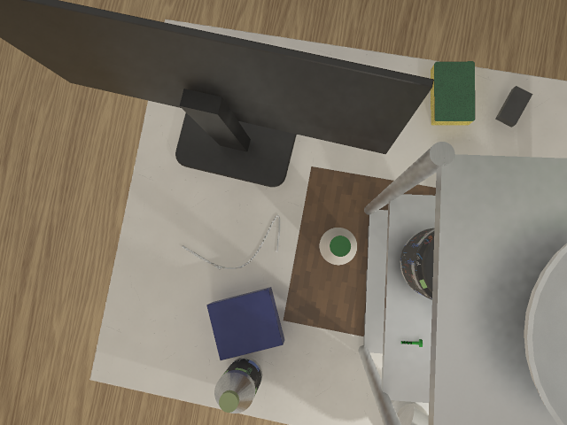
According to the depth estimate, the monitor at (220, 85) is 24.6 inches from the camera.
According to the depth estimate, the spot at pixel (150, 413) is 66.5 inches from the camera.
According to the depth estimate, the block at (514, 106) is 35.3 inches from the camera.
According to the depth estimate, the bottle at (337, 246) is 27.4 inches from the camera.
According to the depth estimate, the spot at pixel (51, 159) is 70.1 inches from the camera.
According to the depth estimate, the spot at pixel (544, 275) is 11.6 inches from the camera.
